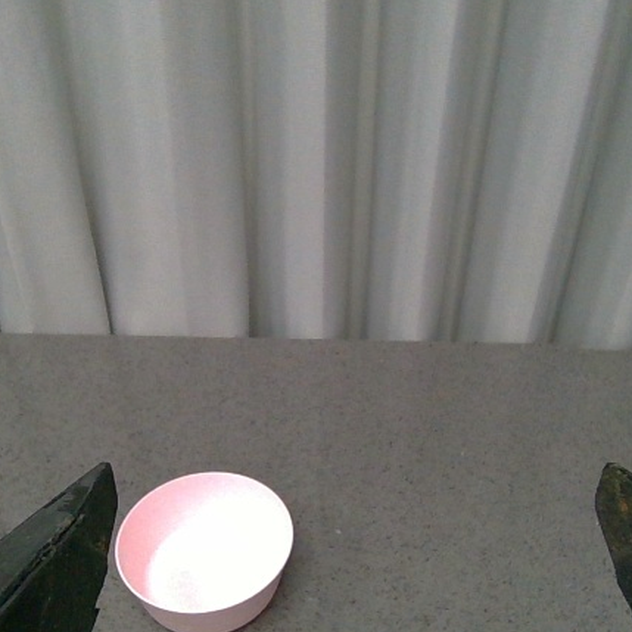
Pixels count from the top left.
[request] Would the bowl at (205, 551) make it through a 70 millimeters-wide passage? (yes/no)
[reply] No.
